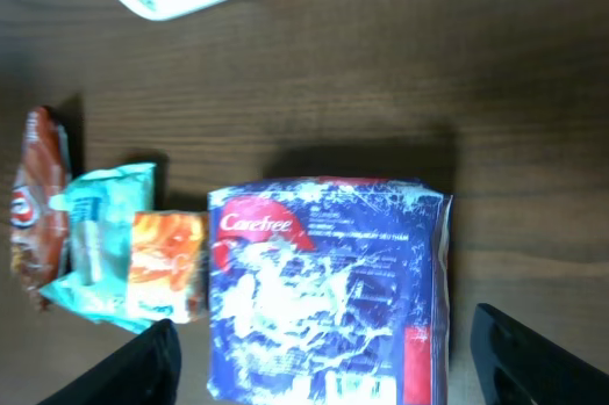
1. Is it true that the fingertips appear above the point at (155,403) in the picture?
Yes.
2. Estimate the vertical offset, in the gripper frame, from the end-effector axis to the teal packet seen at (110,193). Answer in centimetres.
Shift 3.1 centimetres down.
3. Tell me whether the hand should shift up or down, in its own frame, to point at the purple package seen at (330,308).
Shift down.
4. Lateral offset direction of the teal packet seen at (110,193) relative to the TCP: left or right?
Left, as far as I can tell.
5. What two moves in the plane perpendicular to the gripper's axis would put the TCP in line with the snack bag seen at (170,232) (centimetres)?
The gripper should go 9.7 centimetres to the left and 4.9 centimetres down.
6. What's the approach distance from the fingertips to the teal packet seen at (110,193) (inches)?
About 6.9 inches along the axis.
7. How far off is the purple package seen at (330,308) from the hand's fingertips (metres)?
0.087 metres from the fingertips.
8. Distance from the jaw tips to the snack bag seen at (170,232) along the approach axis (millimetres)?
Around 149 millimetres to go.
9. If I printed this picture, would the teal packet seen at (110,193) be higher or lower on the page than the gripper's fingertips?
In the picture, the teal packet seen at (110,193) appears higher than the gripper's fingertips.
